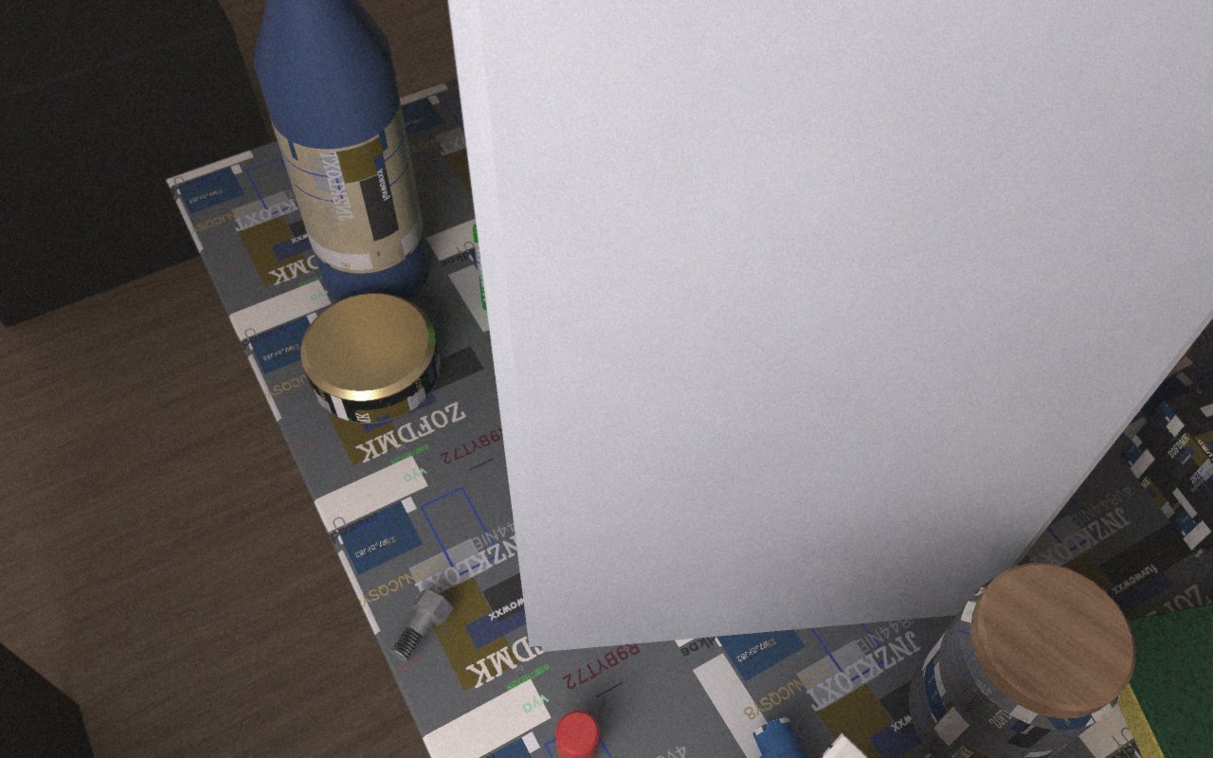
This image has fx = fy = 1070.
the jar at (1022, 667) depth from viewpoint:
473 millimetres.
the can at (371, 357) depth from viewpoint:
669 millimetres.
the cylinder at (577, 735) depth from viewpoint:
544 millimetres.
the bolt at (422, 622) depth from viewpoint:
593 millimetres.
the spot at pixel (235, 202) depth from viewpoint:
790 millimetres.
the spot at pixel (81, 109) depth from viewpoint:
1441 millimetres.
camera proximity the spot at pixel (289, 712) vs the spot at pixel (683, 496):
The spot at pixel (683, 496).
